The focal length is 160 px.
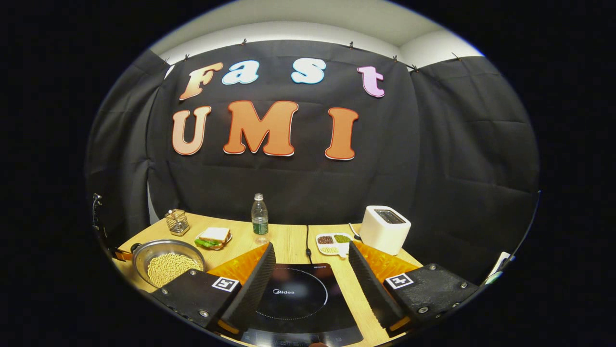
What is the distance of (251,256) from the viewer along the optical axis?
11.1 cm

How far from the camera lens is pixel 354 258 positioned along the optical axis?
0.120 meters

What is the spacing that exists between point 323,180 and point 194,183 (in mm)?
715

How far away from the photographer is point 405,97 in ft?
2.407

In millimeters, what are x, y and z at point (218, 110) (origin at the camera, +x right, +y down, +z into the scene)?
(-474, -406, 629)

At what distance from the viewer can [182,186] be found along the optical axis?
26.54 inches

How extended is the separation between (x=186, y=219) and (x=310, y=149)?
72.1 centimetres

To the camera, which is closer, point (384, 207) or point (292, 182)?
point (384, 207)

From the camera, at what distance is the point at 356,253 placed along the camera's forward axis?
0.116 meters

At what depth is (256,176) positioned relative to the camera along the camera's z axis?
725mm

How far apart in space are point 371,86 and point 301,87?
424mm

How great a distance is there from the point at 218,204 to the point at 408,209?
3.841ft

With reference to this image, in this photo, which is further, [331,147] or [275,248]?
[331,147]

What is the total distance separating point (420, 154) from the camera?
771mm

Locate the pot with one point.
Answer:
(166, 245)

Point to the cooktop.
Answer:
(298, 299)

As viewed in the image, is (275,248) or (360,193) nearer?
(275,248)

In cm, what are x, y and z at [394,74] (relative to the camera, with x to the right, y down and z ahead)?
(60.7, -82.8, 70.1)

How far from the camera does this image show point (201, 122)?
62.5 centimetres
